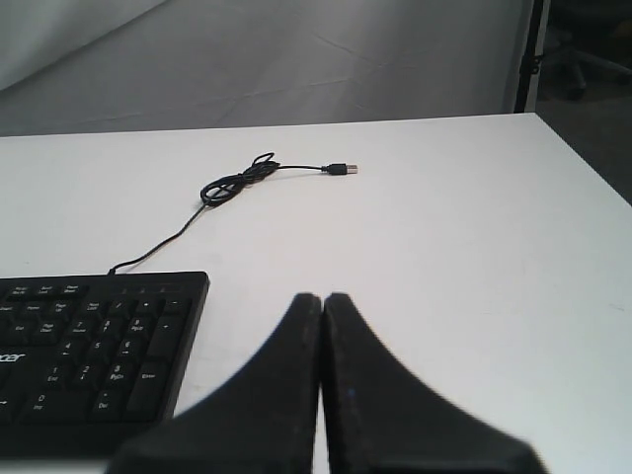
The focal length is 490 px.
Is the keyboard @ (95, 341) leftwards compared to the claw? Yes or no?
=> yes
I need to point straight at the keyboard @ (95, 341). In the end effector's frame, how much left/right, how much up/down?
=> left by 138 mm; down by 107 mm
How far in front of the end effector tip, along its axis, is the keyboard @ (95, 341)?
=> 162 mm
